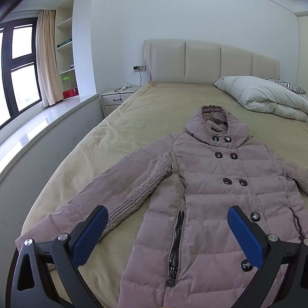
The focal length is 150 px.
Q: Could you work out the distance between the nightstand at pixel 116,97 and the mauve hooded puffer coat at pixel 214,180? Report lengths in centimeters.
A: 168.3 cm
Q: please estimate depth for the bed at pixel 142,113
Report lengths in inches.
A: 31.4 in
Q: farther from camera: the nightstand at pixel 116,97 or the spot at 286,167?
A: The nightstand at pixel 116,97
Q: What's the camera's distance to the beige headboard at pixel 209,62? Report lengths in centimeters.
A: 139.4 cm
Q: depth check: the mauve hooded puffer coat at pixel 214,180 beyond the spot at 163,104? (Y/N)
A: N
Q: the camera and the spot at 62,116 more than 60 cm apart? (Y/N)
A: Y
